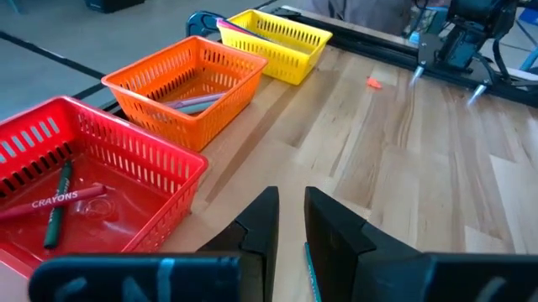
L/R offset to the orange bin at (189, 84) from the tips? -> 4.7 in left.
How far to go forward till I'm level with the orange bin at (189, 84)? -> 10.9 in.
